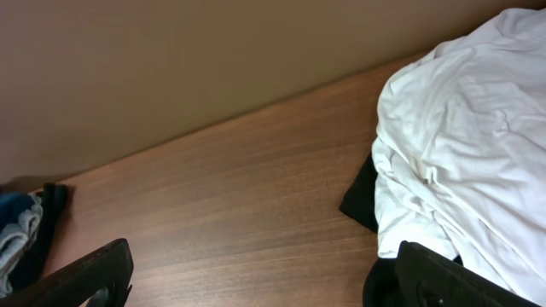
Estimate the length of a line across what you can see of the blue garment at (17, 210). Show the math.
Physical size ≈ 5.4 cm
Opposite edges: (17, 193), (17, 222)
Size in the image = 222 - 193 = 29 px
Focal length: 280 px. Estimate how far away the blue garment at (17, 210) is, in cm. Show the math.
Distance from the camera = focal length · physical size / size in the image = 280 · 5.4 / 29 = 52.1 cm
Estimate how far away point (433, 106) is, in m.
0.342
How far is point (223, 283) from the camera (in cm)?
35.9
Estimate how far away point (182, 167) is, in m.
0.486
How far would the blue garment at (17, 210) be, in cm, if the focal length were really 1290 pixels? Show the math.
Distance from the camera = focal length · physical size / size in the image = 1290 · 5.4 / 29 = 240.2 cm
